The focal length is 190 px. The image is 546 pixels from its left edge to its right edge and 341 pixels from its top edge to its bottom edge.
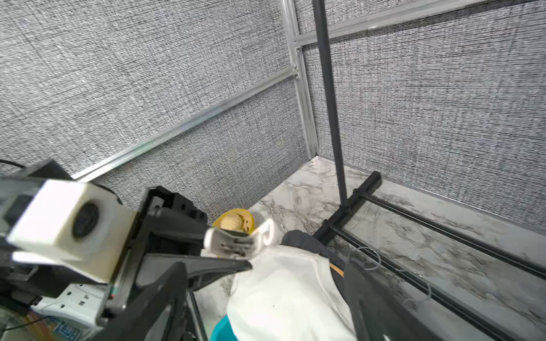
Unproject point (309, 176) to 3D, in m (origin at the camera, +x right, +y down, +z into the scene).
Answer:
(0.197, 0.047, 0.860)

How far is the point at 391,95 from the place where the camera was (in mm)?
580

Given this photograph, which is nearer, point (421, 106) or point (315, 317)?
point (315, 317)

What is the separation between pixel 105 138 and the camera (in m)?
0.520

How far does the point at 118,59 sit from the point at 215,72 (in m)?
0.257

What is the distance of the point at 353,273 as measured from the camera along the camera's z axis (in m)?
0.087

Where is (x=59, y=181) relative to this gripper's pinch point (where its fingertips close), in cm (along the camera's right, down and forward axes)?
(-10.8, -4.3, 0.4)

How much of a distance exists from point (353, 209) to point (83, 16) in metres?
0.855

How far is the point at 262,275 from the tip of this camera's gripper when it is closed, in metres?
0.361

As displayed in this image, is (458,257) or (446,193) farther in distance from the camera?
(446,193)

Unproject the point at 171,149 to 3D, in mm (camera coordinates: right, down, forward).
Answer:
(-309, -50, 623)

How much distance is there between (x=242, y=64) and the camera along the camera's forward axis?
0.676 meters

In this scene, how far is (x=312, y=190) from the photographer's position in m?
0.781

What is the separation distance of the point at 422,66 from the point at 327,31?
0.309 meters

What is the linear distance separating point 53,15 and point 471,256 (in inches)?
42.11

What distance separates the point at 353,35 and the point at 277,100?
331 millimetres

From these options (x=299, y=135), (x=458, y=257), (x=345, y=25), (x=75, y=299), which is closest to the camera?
(x=75, y=299)

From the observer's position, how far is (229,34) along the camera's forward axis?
62.4cm

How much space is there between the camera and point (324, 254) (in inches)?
16.49

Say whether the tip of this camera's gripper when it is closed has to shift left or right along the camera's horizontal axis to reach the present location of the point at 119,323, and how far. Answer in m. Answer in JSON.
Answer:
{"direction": "left", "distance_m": 0.047}

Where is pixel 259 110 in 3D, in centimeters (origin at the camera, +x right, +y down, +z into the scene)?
(-2.6, -20.6, 76.9)

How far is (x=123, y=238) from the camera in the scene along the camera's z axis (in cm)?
15.7

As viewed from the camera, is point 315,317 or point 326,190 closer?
point 315,317

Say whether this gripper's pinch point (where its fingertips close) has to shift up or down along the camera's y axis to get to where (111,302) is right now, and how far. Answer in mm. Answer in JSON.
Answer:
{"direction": "down", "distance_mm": 42}

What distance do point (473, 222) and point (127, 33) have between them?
1.011 m

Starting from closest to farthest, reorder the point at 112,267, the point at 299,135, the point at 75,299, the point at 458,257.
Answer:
the point at 112,267
the point at 75,299
the point at 458,257
the point at 299,135

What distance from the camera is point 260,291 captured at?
1.279ft
